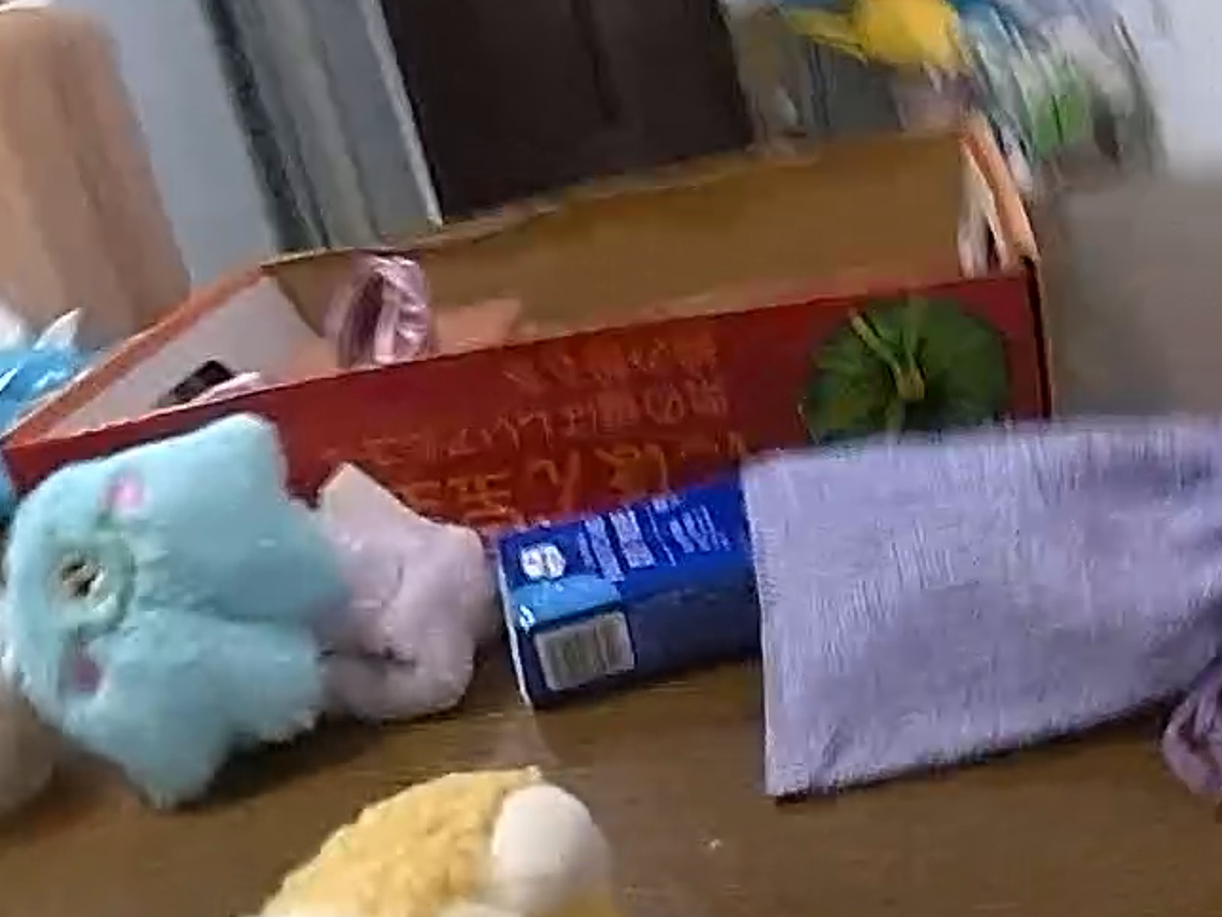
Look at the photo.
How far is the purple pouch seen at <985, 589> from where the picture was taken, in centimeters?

approx. 27 cm

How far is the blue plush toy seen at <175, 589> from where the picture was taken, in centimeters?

approx. 34 cm

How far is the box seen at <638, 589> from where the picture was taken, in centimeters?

approx. 33 cm

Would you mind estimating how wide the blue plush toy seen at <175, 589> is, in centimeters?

approx. 8 cm

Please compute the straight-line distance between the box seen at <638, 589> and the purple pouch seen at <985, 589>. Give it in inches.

approx. 3 in

